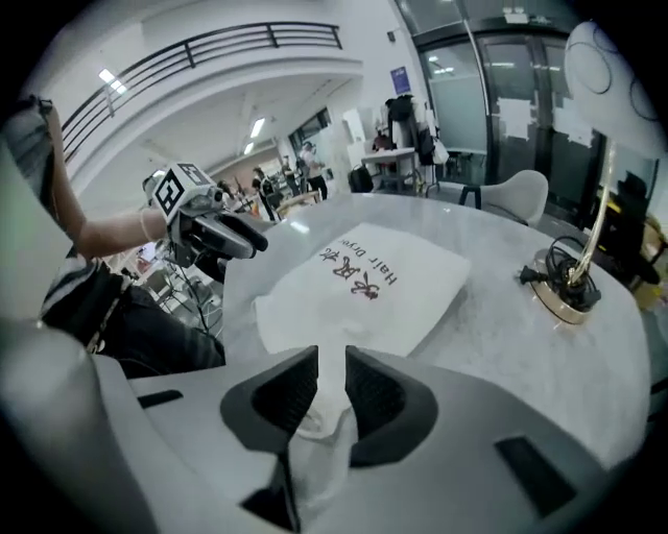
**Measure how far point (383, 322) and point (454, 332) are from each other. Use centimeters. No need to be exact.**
Close to 9cm.

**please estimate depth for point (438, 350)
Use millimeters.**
That's 156mm.

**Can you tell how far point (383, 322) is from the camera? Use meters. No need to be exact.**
It's roughly 0.19m from the lens.

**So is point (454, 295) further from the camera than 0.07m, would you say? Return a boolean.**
True

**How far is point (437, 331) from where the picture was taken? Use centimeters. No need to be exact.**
17cm or so.

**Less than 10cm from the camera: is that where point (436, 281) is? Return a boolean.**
False

